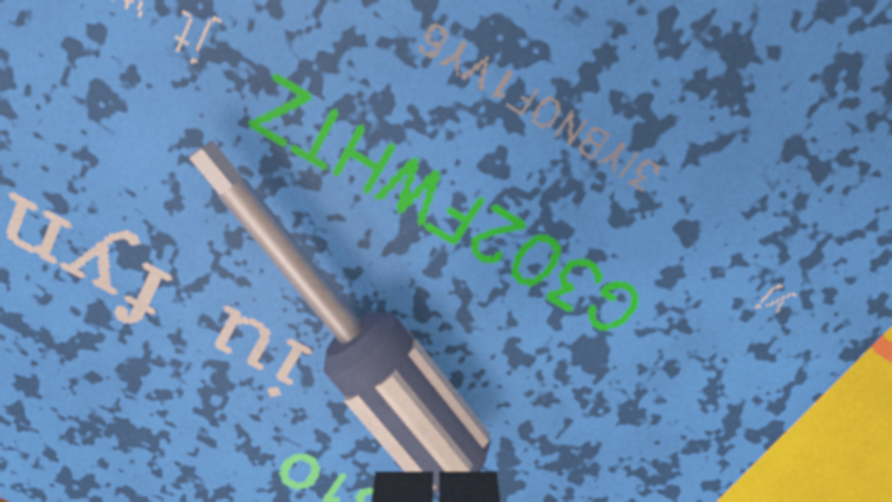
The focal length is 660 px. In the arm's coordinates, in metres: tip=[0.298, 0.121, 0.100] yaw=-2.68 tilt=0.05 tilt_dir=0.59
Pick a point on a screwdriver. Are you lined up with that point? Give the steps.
Screwdriver: at (364, 349)
Spot straight below the gripper: (446, 347)
Error right in the picture ≈ -0.018 m
Error up in the picture ≈ 0.010 m
Picture right, in the arm's axes = (cos(yaw), sin(yaw)) = (cos(-2.68), sin(-2.68)) = (-0.895, -0.445)
Picture up, in the arm's axes = (-sin(yaw), cos(yaw)) = (0.445, -0.895)
Move = error right × picture right + error up × picture up = -0.018 × (-0.895, -0.445) + 0.010 × (0.445, -0.895) = (0.021, -0.001) m
New position = tip + move = (0.298, 0.121) + (0.021, -0.001) = (0.319, 0.120) m
Distance to move = √(0.021² + (-0.001)²) = 0.021 m
Lined up (within 0.02 m)? 0.021 ≥ 0.02, so no
